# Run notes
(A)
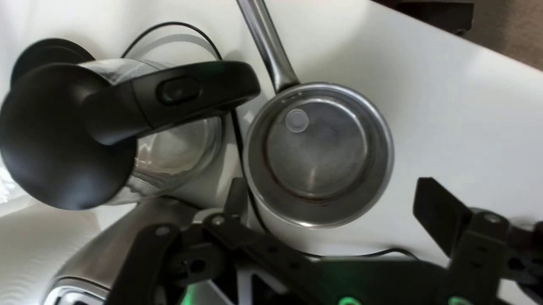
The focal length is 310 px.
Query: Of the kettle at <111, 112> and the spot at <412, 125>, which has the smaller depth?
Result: I'd say the kettle at <111, 112>.
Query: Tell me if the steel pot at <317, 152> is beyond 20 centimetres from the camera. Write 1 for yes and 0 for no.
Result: 1
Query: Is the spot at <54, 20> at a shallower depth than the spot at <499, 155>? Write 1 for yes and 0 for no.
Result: 0
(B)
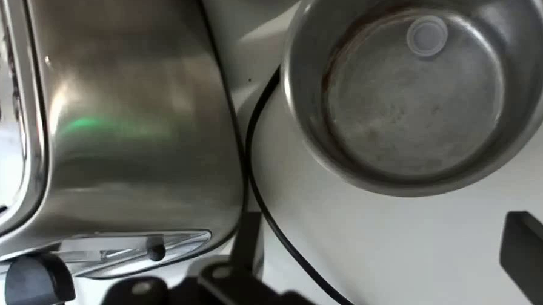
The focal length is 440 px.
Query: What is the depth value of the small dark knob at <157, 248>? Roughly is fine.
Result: It's 31 centimetres away.
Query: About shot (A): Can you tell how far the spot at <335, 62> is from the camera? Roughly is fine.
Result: Looks like 38 centimetres.
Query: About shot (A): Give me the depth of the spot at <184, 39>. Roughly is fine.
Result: I'd say 40 centimetres.
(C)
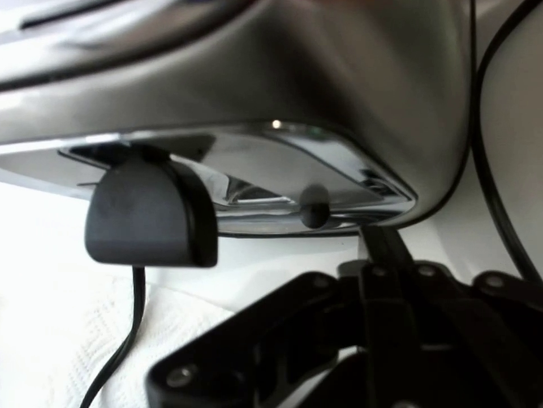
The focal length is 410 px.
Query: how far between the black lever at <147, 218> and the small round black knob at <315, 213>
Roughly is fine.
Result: That's roughly 9 centimetres.
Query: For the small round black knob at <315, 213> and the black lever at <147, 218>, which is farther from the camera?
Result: The small round black knob is more distant.
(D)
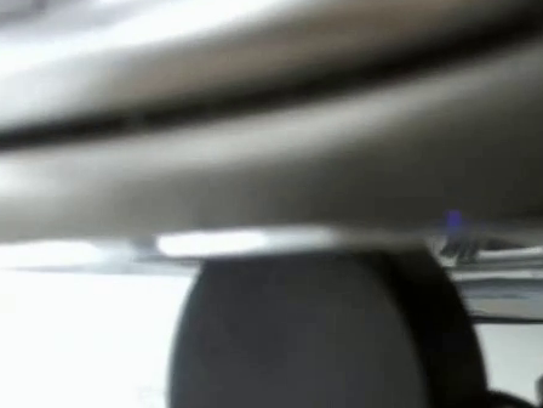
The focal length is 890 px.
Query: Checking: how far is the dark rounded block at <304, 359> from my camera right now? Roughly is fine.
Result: Estimated at 9 centimetres.
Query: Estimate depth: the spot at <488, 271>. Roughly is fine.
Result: The spot at <488, 271> sits about 17 centimetres away.
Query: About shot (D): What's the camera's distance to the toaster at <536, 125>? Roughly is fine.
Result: Roughly 5 centimetres from the viewpoint.
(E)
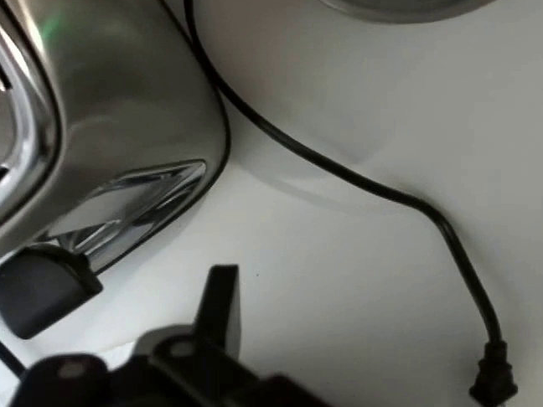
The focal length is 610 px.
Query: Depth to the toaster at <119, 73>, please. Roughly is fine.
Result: Approximately 22 centimetres.
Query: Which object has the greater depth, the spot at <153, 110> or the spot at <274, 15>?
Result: The spot at <274, 15> is farther.
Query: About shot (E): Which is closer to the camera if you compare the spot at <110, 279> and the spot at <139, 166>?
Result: Pretty sure it's the spot at <139, 166>.
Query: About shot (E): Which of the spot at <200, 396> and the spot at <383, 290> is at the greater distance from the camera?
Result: The farther one is the spot at <383, 290>.
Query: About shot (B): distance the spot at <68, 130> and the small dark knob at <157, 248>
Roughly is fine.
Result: The distance is about 13 centimetres.
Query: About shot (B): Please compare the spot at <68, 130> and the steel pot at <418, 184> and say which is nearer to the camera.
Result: The spot at <68, 130> sits closer.
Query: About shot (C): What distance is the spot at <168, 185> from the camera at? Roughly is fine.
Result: I'd estimate 11 centimetres.
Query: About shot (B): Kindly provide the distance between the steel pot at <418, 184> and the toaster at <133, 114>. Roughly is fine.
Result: Around 17 centimetres, point to point.
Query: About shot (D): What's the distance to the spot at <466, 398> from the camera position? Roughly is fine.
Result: Around 9 centimetres.
